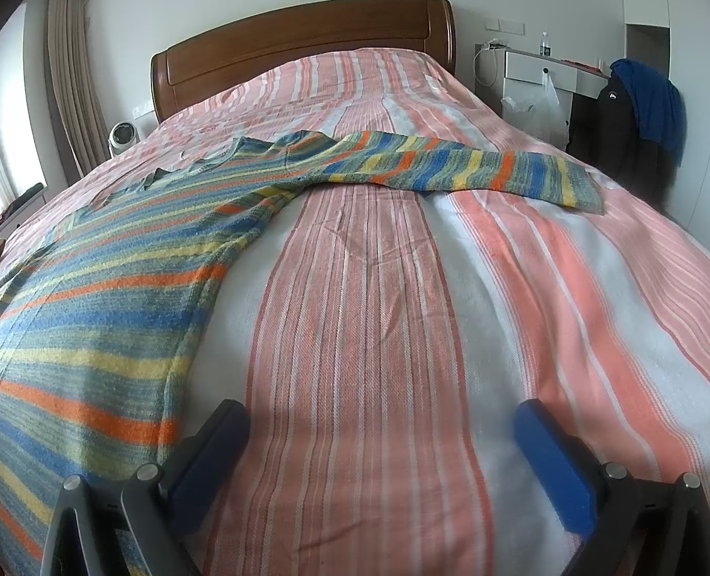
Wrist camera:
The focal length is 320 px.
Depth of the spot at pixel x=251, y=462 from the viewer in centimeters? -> 8.2 centimeters
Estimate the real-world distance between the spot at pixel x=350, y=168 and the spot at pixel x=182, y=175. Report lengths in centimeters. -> 25.8 centimeters
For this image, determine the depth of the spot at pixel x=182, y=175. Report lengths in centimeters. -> 36.5 centimeters
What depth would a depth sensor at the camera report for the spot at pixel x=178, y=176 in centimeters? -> 36.3 centimeters
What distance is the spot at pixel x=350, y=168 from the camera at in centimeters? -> 25.8 centimeters
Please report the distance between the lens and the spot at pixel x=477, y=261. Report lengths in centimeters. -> 14.4 centimeters
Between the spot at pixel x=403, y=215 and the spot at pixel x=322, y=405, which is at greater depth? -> The spot at pixel x=403, y=215
